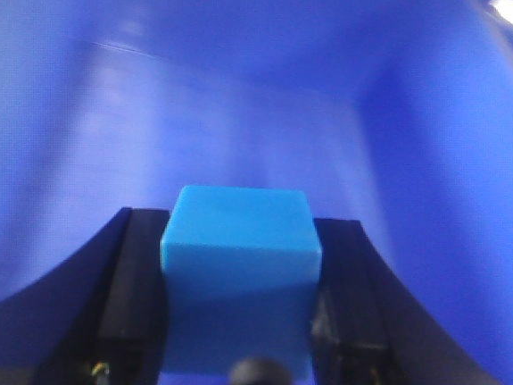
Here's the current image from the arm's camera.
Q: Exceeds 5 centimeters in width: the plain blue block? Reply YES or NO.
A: NO
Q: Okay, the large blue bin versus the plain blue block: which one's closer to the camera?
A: the plain blue block
